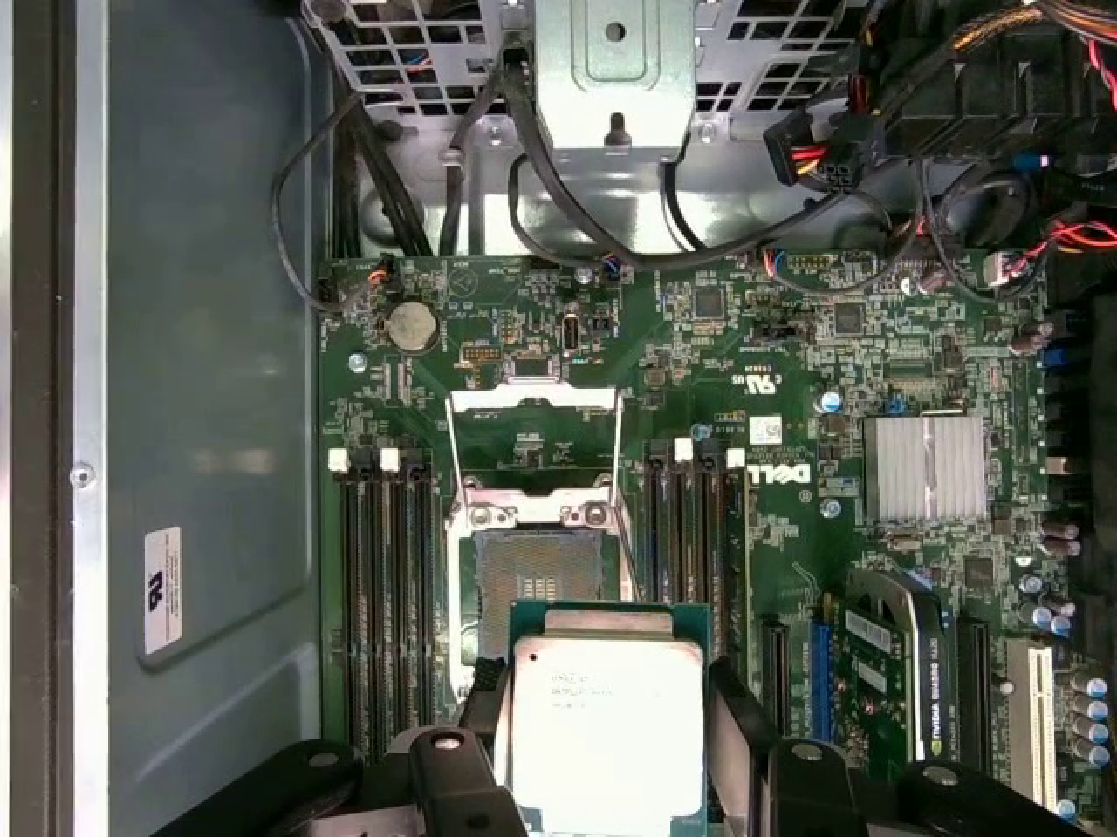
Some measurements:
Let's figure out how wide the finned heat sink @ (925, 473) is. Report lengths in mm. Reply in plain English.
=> The span of the finned heat sink @ (925, 473) from edge to edge is 46 millimetres.
